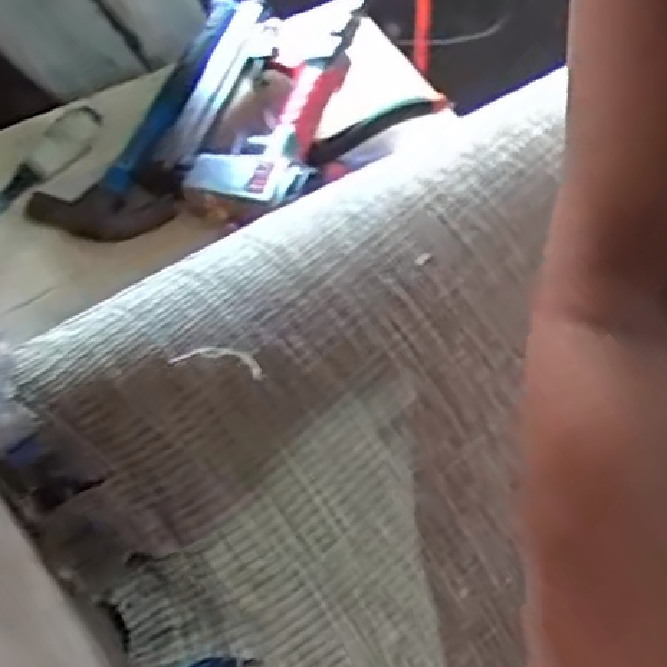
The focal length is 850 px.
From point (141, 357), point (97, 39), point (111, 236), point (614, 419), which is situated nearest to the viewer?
point (614, 419)

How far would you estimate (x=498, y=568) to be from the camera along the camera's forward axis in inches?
14.90

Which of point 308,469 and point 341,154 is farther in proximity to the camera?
point 341,154

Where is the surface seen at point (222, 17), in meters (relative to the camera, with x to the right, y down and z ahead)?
(-0.097, -0.276, 0.741)

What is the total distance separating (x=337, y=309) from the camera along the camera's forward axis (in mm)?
373

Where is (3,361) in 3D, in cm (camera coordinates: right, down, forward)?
(-13.2, 1.1, 34.3)

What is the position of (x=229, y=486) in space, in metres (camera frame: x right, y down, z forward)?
(-0.043, 0.064, 0.358)

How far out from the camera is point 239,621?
363mm

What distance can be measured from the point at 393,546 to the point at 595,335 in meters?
0.141

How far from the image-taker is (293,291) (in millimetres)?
370

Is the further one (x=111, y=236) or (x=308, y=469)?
(x=111, y=236)

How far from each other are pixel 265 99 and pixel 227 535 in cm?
43.7

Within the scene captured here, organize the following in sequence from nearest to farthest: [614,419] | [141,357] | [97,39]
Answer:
[614,419] → [141,357] → [97,39]

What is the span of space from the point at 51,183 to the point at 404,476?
424mm

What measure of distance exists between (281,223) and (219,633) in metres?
0.181

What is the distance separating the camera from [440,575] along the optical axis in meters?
0.374

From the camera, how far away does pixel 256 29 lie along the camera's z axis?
2.327 ft

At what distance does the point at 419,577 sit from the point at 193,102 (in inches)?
17.88

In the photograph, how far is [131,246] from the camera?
65.3 centimetres

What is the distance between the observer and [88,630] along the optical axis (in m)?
0.328

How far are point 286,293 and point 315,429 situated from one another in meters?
0.059

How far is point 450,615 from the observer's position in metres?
0.373

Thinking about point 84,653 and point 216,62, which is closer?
point 84,653
